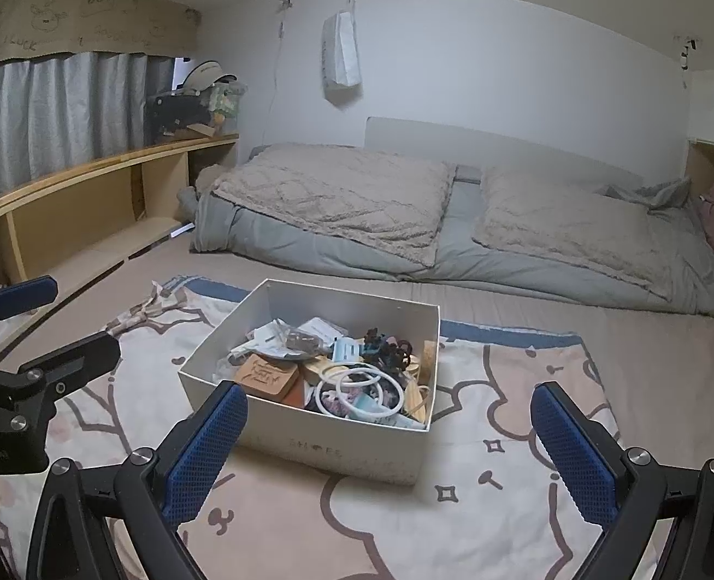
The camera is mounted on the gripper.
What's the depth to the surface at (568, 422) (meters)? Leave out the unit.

0.077

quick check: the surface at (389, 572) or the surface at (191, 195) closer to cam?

surface at (389, 572)

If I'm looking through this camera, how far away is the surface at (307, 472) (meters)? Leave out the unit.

0.368

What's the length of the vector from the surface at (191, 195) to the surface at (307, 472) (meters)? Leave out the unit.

0.941

